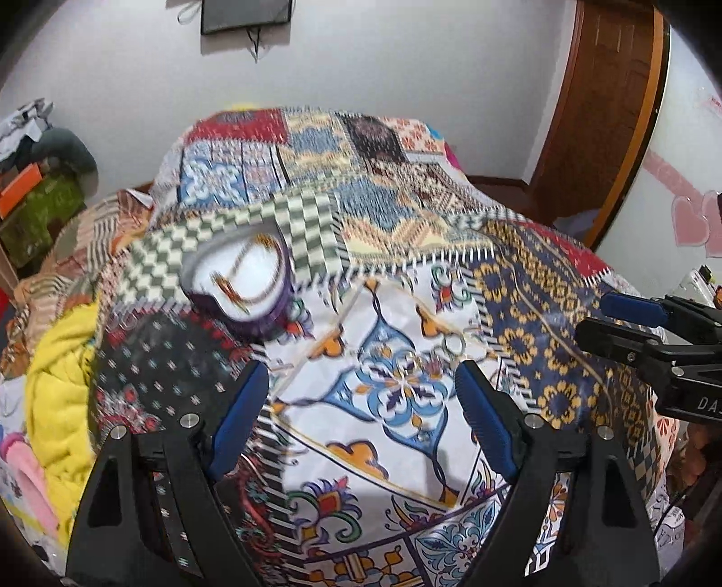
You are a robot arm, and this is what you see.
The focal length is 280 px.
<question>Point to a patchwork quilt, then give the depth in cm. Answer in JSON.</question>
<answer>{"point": [406, 225], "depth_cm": 29.8}</answer>
